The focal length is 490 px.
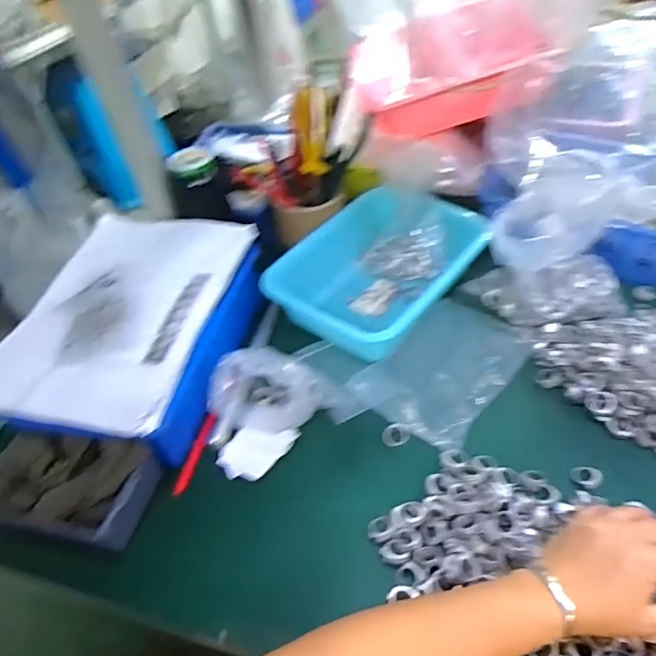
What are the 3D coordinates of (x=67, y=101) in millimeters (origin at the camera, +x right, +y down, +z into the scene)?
(-882, -755, 1907)

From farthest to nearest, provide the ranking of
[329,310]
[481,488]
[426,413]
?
1. [329,310]
2. [426,413]
3. [481,488]

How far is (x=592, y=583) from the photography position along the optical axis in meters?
0.31

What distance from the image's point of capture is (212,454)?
0.53 m

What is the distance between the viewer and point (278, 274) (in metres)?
0.64

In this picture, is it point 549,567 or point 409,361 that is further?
point 409,361

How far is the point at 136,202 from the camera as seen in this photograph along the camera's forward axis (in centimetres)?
223.4

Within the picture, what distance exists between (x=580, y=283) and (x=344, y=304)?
0.973ft

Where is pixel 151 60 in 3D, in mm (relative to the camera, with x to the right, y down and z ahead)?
(-772, -1162, 2476)

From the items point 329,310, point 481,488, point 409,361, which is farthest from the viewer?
point 329,310

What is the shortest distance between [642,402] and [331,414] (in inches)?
12.94

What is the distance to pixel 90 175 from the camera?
6.801ft

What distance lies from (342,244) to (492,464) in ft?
1.25

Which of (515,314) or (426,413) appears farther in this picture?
(515,314)

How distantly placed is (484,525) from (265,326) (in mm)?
378

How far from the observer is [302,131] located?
2.272ft

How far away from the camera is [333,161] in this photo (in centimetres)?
68.9

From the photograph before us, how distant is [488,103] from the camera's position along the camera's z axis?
756 millimetres

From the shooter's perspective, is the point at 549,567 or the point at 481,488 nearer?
the point at 549,567

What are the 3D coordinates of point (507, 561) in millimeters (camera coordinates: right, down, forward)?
(151, 195, 376)

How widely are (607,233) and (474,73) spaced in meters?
0.38

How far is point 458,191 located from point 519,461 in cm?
36.9

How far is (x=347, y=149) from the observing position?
676mm
